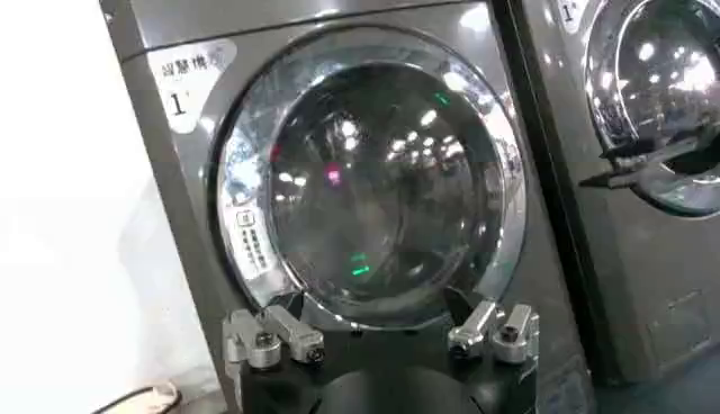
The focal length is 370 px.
What distance separates pixel <501, 246> from the camera?
Answer: I'd say 69.2 cm.
What distance is pixel <223, 73> from the camera at?
Answer: The depth is 56.8 cm.
What is the distance between the camera and pixel <468, 236>?
Answer: Looks like 71.4 cm.
Estimate how far from the lens pixel <531, 244> is.
Answer: 77.8 cm.
Estimate the distance between the camera and pixel <243, 186>.
Answer: It's about 58.1 cm away.
what is distance of pixel <552, 142> to the camera
Answer: 81.9 cm.
Camera distance of pixel <610, 26>?
Answer: The camera is 86.9 cm from pixel <610, 26>.
Tell me how far it is between pixel <552, 142> and pixel <243, 186>.
Answer: I'd say 66.6 cm.
